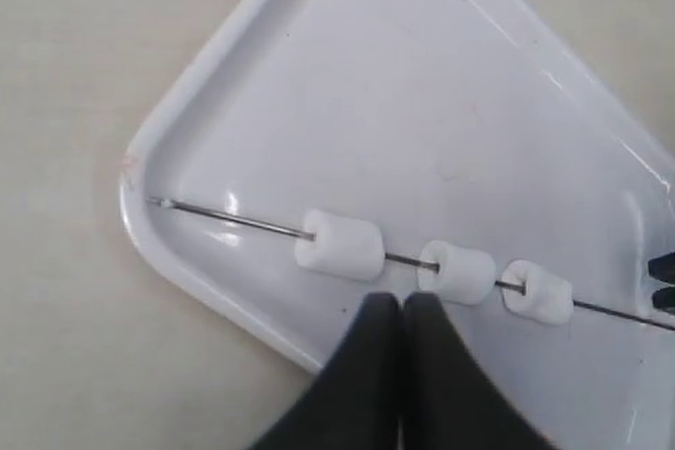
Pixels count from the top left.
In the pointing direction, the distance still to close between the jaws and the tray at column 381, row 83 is 15.5 centimeters.
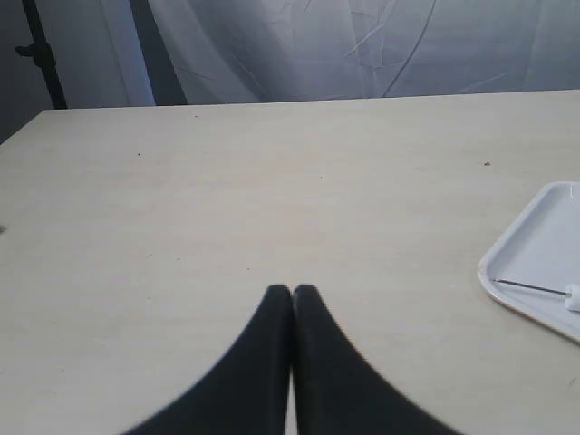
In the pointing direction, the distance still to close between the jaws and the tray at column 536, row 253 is 22.6 centimeters.
